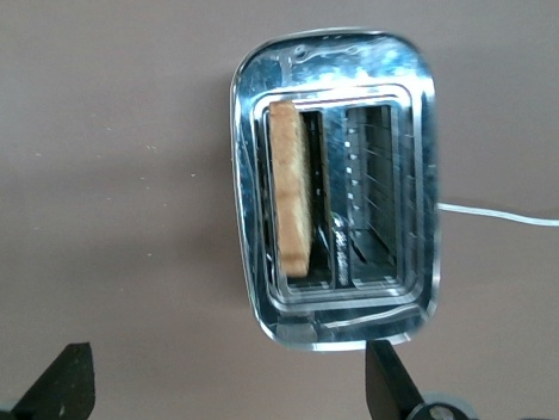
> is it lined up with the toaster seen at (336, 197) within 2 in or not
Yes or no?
No
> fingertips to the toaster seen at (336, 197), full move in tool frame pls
Right by 2.8 in, then up by 1.0 in, then forward by 7.4 in
